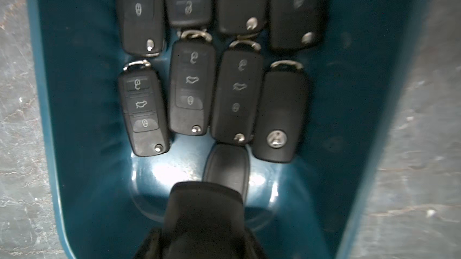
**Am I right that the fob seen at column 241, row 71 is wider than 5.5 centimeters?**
No.

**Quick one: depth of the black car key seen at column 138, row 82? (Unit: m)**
0.135 meters.

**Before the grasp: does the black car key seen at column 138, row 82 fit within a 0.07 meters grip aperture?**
Yes.

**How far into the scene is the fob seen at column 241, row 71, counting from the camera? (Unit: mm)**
126 millimeters.

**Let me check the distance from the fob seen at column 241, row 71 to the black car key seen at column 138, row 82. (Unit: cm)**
7.5 centimeters.

